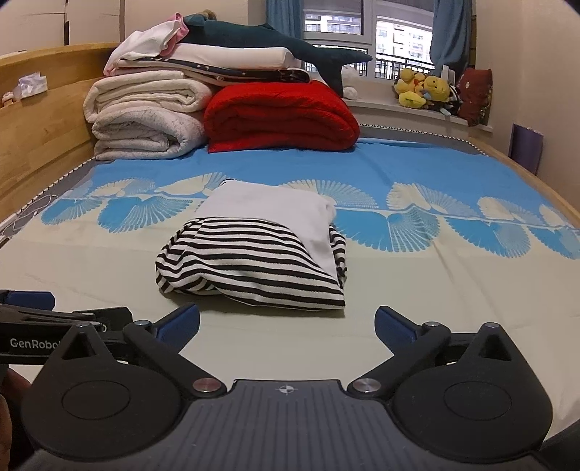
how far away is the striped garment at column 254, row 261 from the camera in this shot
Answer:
The striped garment at column 254, row 261 sits about 353 millimeters away.
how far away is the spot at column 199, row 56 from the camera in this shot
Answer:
The spot at column 199, row 56 sits about 860 millimeters away.
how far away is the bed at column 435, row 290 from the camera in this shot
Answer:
The bed at column 435, row 290 sits about 382 millimeters away.
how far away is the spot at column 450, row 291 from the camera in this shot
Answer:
The spot at column 450, row 291 sits about 376 millimeters away.
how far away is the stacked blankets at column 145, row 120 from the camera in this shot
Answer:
The stacked blankets at column 145, row 120 sits about 868 millimeters away.
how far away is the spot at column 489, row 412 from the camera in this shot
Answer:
The spot at column 489, row 412 sits about 39 millimeters away.
